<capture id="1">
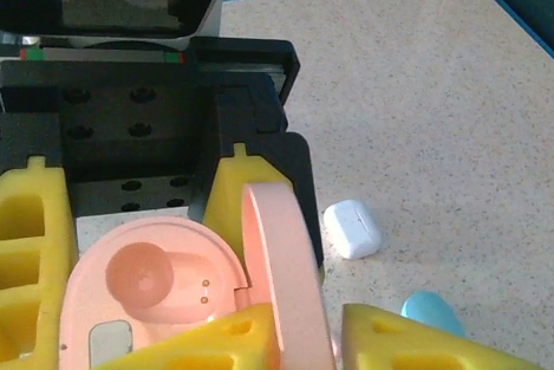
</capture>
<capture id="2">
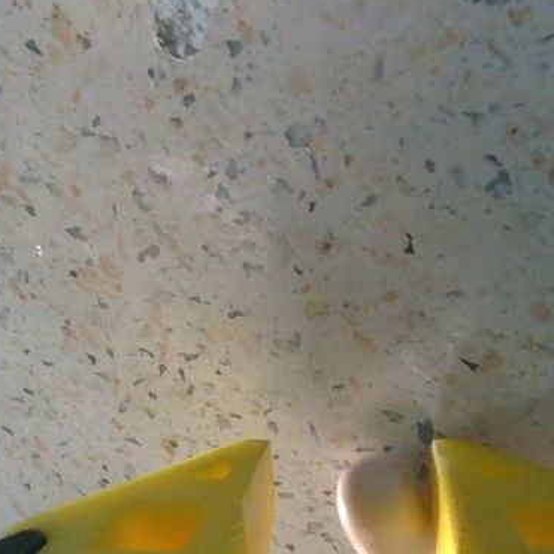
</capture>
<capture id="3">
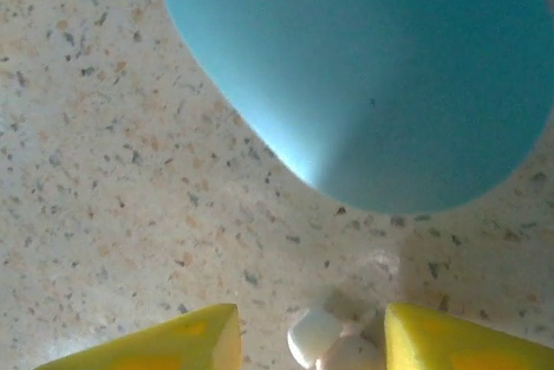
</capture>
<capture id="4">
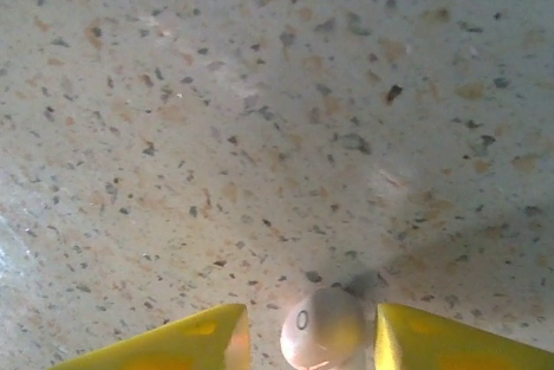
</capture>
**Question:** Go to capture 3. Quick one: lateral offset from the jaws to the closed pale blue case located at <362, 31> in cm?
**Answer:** right 0.8 centimetres

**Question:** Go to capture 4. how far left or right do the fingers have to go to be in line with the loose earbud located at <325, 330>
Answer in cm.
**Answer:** right 0.3 centimetres

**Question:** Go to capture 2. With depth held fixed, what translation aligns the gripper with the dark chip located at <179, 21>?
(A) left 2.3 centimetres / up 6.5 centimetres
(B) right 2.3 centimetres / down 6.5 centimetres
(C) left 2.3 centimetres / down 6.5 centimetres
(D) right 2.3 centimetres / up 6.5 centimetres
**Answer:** (A) left 2.3 centimetres / up 6.5 centimetres

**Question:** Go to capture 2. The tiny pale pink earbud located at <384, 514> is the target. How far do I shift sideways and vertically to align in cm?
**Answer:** right 0.6 centimetres / down 0.8 centimetres

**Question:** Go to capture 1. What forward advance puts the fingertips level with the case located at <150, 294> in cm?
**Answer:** 1.1 centimetres

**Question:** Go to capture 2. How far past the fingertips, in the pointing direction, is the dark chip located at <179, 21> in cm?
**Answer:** 1.5 centimetres

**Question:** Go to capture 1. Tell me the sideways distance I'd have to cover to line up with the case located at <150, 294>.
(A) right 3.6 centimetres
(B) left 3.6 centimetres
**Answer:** (B) left 3.6 centimetres

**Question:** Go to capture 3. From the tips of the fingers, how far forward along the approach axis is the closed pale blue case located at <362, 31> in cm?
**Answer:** 1.0 centimetres

